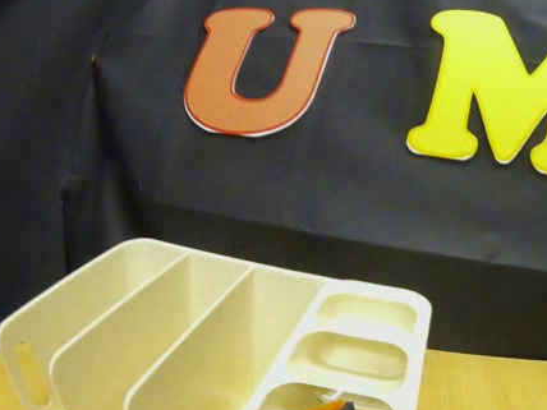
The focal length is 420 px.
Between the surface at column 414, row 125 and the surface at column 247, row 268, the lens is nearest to the surface at column 247, row 268.
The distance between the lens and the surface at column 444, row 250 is 0.59 m.
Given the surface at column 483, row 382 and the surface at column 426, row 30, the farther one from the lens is the surface at column 426, row 30.
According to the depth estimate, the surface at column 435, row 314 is 0.60 m from the camera.
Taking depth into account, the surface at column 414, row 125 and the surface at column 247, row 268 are 0.38 m apart.
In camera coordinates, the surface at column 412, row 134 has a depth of 0.61 m.
